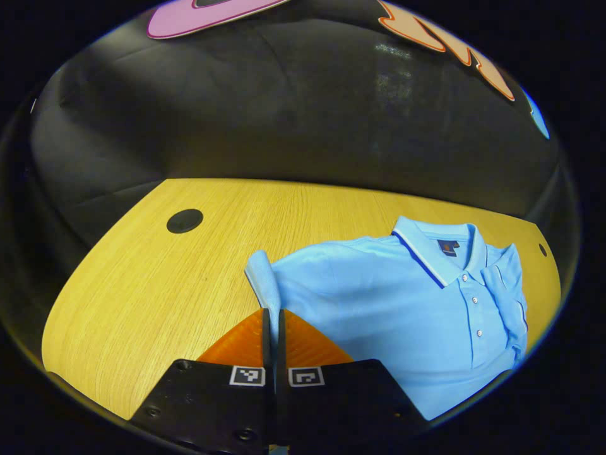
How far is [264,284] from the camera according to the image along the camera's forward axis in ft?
0.503

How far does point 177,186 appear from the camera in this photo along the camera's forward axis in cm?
29.8

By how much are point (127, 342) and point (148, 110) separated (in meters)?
0.347

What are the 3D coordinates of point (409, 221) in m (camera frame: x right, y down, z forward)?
(0.147, -0.010, 0.250)

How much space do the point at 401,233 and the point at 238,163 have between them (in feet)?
0.861

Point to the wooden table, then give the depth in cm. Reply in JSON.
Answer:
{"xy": [158, 285], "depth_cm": 15.3}

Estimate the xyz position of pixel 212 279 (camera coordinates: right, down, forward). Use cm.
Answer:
(-8.4, 5.6, 16.9)

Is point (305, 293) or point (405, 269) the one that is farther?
point (405, 269)

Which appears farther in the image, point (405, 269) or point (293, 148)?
point (293, 148)

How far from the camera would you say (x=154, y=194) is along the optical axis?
0.277 metres

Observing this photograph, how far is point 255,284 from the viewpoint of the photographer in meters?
0.156

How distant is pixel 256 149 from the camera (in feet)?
0.885

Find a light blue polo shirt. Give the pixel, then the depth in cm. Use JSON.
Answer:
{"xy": [410, 309], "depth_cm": 15.9}

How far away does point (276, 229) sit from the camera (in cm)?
23.4

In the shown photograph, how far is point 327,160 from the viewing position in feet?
0.931

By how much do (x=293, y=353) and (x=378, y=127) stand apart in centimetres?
29.4

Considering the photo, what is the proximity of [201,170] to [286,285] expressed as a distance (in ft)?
0.873

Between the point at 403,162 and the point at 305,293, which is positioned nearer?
the point at 305,293

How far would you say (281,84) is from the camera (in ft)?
0.624
